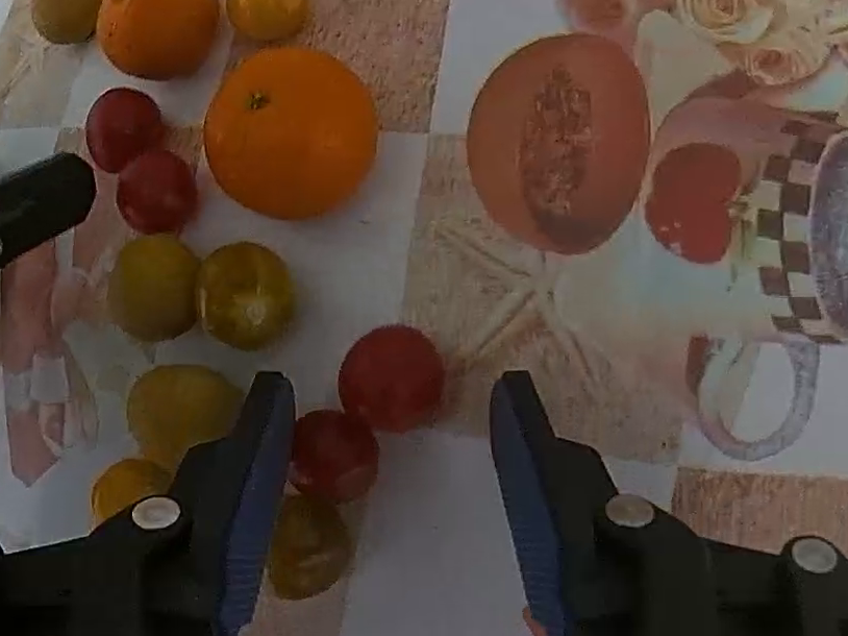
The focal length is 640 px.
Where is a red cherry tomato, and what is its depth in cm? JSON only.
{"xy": [393, 377], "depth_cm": 11.9}
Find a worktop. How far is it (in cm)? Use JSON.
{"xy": [814, 502], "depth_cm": 10.1}
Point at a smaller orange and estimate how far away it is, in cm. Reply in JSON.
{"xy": [158, 18], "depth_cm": 15.6}
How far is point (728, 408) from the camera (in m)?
0.11
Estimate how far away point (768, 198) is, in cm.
12.0
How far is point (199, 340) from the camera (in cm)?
15.3
